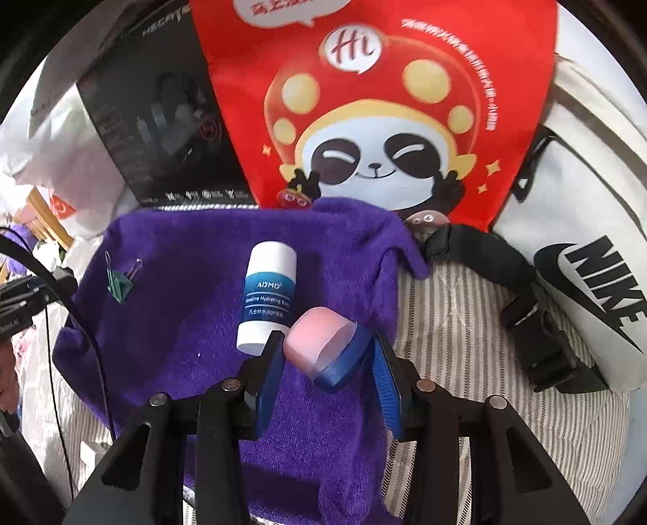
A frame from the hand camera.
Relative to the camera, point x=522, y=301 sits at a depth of 0.142 m.
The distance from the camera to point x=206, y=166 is 0.214 m.
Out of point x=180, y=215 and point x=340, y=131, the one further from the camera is point x=180, y=215.
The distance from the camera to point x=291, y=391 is 0.150 m.
